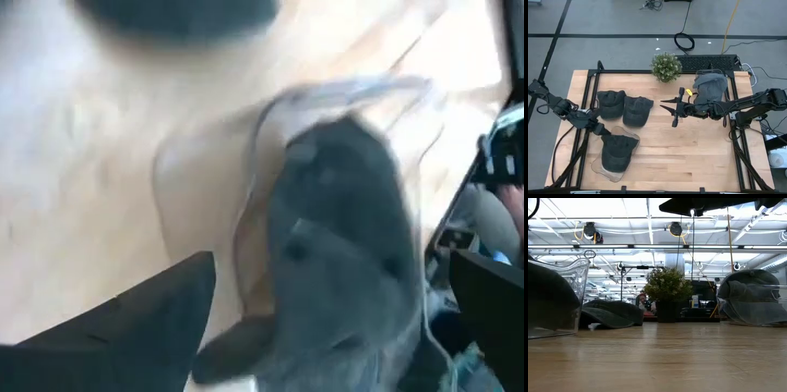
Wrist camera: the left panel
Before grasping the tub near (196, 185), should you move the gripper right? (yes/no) no
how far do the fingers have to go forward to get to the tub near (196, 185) about 12 centimeters
